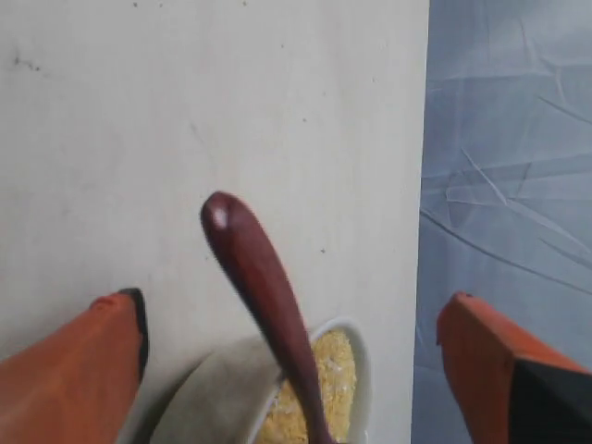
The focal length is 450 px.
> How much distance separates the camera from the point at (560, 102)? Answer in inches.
20.2 inches
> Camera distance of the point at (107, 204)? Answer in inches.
5.6 inches
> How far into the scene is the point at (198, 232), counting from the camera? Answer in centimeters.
17.9 centimeters
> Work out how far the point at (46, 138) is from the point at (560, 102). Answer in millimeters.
539 millimeters
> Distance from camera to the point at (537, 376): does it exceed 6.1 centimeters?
yes
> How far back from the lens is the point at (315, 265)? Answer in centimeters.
27.3 centimeters
